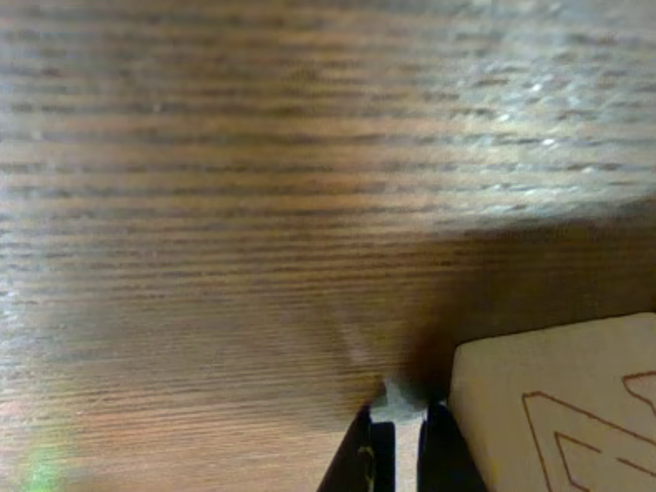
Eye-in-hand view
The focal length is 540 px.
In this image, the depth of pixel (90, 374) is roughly 0.071 m.
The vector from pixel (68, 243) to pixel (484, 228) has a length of 0.039 m.
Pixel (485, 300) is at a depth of 0.068 m.
